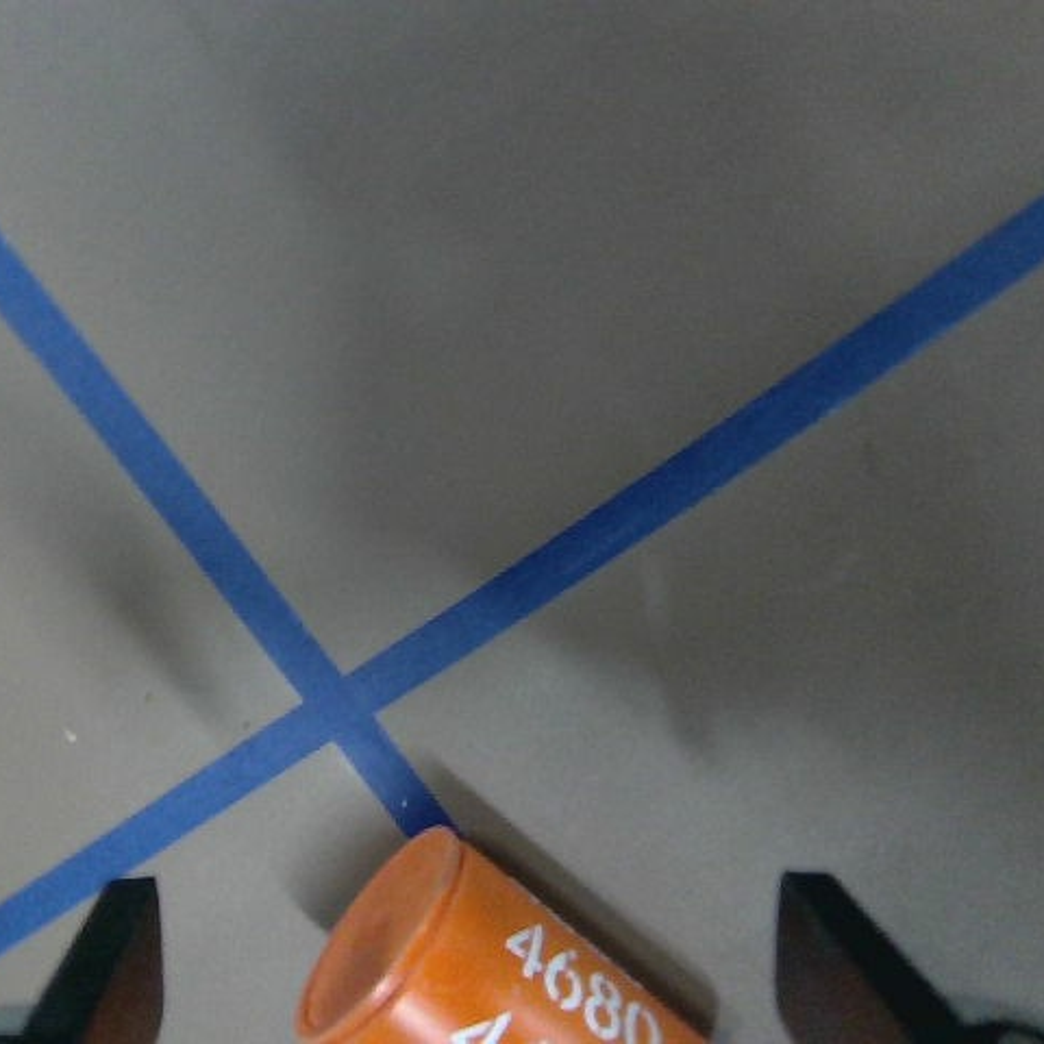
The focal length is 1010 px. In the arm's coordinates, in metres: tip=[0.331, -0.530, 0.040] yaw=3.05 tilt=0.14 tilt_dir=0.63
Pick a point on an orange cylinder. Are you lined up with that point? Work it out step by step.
Orange cylinder: at (488, 966)
Where the gripper would land: (478, 776)
Gap right in the image ≈ 0.003 m
Gap up in the image ≈ -0.018 m
Image right, in the arm's axes = (cos(yaw), sin(yaw)) = (cos(3.05), sin(3.05)) = (-0.996, 0.091)
Image up, in the arm's axes = (-sin(yaw), cos(yaw)) = (-0.091, -0.996)
Move = gap right × image right + gap up × image up = 0.003 × (-0.996, 0.091) + (-0.018) × (-0.091, -0.996) = (-0.001, 0.018) m
Goal = tip + move = (0.331, -0.530) + (-0.001, 0.018) = (0.330, -0.512) m
Length of the move = √((-0.001)² + 0.018²) = 0.018 m
Lined up (within 0.02 m)? 0.018 < 0.02, so yes
